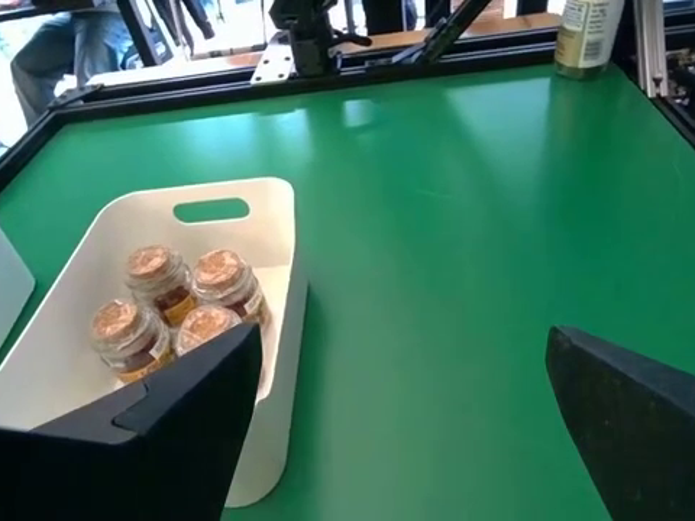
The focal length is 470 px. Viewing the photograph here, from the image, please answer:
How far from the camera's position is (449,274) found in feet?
1.139

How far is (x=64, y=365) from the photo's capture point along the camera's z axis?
0.902 feet

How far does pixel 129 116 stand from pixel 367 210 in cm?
41.9

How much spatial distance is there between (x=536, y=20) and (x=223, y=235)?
56.0 centimetres

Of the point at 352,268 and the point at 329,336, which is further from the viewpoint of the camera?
the point at 352,268

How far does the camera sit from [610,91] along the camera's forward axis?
1.651 ft

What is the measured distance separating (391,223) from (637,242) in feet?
0.611

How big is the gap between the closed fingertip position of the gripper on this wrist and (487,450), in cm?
17.7

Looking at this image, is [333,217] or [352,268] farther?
[333,217]

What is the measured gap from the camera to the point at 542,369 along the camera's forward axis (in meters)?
0.280

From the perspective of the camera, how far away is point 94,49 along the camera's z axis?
234.3 centimetres

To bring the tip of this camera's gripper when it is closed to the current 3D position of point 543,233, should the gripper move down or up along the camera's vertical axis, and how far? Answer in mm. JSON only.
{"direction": "up", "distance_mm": 41}

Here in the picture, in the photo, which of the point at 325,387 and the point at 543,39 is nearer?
the point at 325,387

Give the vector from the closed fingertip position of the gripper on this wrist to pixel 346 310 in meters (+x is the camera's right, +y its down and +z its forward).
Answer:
(-0.011, 0.016, 0.228)

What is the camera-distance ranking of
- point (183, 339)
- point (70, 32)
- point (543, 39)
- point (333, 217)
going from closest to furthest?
point (183, 339) → point (333, 217) → point (543, 39) → point (70, 32)

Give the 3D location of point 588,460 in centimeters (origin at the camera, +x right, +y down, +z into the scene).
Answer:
(4.6, 3.9, 8.9)

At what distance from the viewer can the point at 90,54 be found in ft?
7.697

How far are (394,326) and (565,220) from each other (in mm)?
168

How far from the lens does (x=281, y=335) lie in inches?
10.33

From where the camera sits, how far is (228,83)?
63.8 cm

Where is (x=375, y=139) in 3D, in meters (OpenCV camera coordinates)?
(0.030, -0.129, 0.501)

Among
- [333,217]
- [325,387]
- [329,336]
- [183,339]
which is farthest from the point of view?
[333,217]

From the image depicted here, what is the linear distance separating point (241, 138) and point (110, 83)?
32.8 centimetres

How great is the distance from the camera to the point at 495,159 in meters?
0.443

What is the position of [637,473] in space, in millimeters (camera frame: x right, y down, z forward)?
(48, 35, 75)

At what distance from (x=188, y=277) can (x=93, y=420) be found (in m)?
0.283

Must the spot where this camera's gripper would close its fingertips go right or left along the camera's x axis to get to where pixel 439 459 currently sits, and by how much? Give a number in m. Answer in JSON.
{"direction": "right", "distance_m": 0.039}
